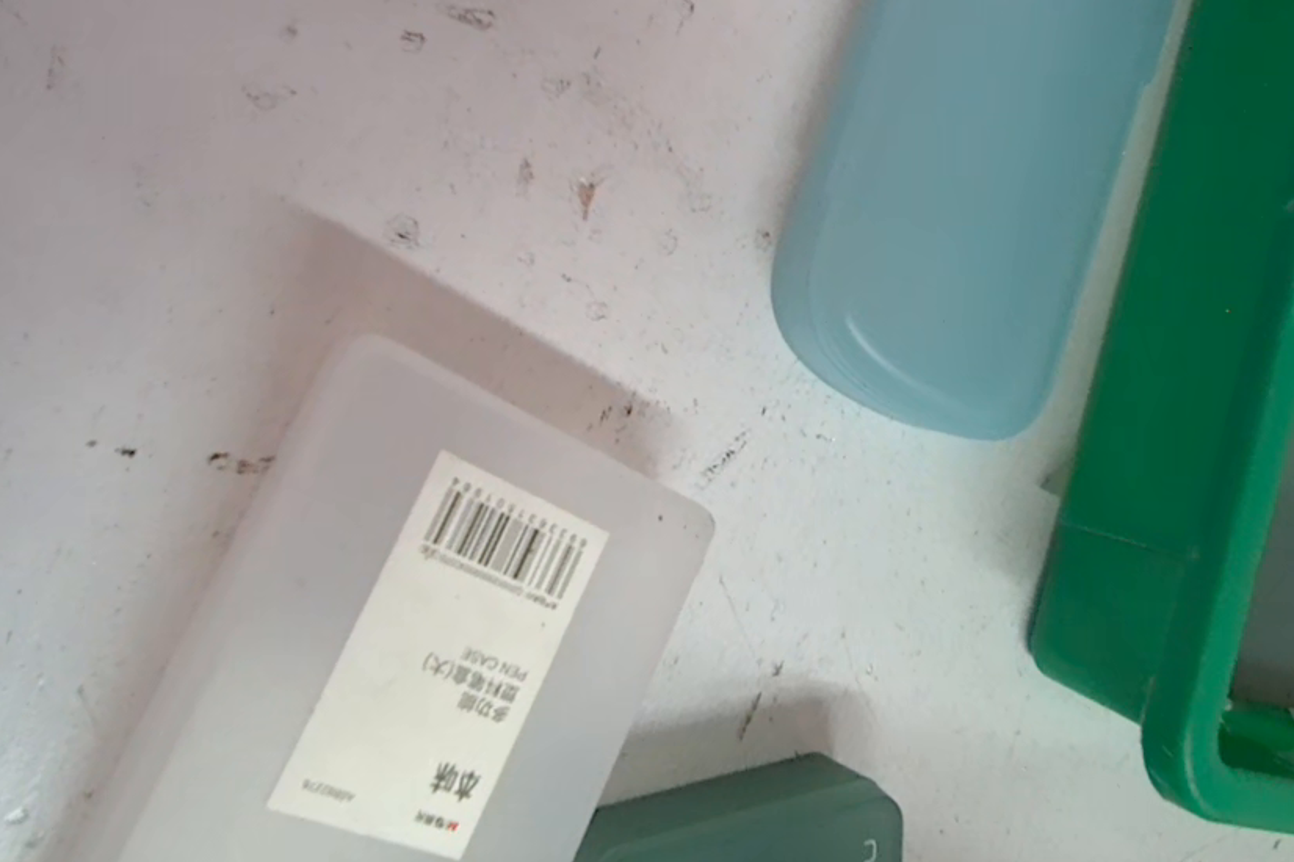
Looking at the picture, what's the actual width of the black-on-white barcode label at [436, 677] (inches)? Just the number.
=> 1.2
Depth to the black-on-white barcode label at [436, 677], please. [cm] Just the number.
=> 16.8
